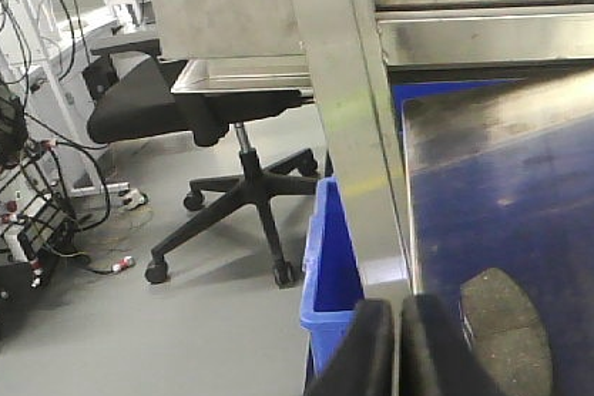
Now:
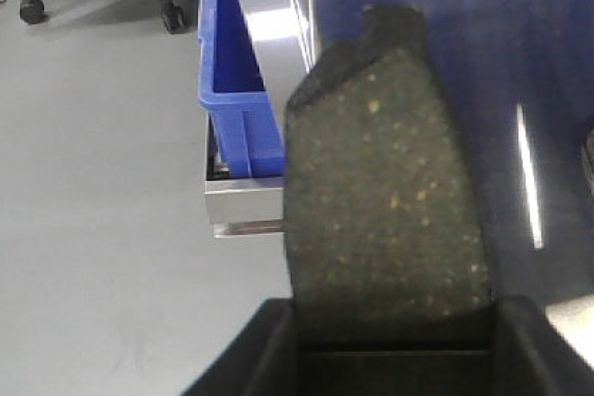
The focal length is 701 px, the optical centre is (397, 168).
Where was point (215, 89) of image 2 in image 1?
[316, 308]
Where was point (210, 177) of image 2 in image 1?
out of view
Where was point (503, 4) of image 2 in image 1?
out of view
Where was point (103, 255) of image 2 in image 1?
out of view
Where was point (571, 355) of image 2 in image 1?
on the gripper
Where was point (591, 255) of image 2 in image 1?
out of view
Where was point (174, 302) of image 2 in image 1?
out of view
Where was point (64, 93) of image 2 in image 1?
[175, 346]
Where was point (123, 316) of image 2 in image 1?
out of view
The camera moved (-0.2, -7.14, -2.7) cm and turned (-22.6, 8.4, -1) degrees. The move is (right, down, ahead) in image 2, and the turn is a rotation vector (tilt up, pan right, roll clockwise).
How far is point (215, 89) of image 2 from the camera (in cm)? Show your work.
Same point in image 1: (316, 308)
Lens distortion: small
Corrected for the turn = (316, 308) rotated by (22.6, -8.4, 1) degrees = (208, 25)
Parallax in y = 25 - 89 = -64 px
Pixels from centre = 25 - 168 = -143 px
Depth = (focal length · move down - pixels from centre · move ahead) / parallax = (701 · (-7.14) - (-143) · (-2.7)) / (-64) = (-5005.14 - 386.1) / (-64) = -5391.24 / (-64) = 84.2 cm
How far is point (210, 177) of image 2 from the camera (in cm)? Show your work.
Same point in image 1: out of view, so can't triangulate
Depth by eye ≈ 97.0 cm
